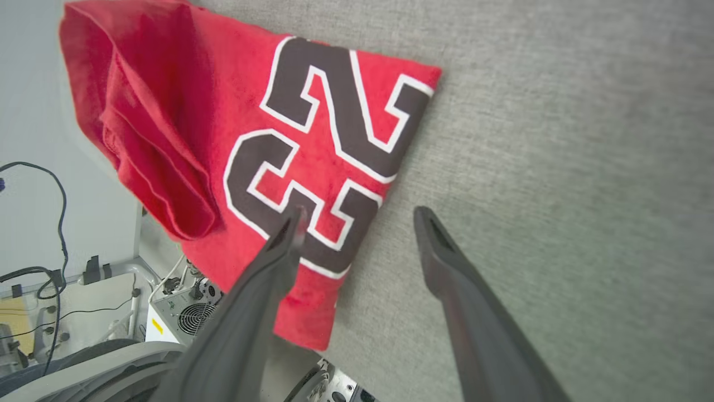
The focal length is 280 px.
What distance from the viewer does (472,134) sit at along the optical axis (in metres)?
0.107

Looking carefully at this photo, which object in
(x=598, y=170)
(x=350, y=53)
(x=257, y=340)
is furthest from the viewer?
(x=350, y=53)

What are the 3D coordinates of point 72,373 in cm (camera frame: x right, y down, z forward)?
(-24.3, 15.2, 21.7)

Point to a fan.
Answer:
[184,319]

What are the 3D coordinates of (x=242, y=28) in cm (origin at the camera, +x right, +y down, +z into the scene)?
(-5.6, -8.5, 13.5)

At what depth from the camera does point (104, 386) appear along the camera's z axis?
0.734 ft

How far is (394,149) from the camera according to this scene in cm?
11.0

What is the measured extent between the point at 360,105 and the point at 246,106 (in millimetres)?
63

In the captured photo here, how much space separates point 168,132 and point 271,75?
6.4 centimetres

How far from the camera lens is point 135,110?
140mm

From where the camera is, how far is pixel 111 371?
0.233 meters

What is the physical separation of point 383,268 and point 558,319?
75 mm

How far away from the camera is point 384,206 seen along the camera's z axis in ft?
0.434

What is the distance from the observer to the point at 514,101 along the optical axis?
0.098m

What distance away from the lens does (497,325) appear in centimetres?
6.2

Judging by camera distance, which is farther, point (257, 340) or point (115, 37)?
point (115, 37)

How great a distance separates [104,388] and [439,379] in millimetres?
283

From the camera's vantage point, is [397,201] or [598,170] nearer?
[598,170]
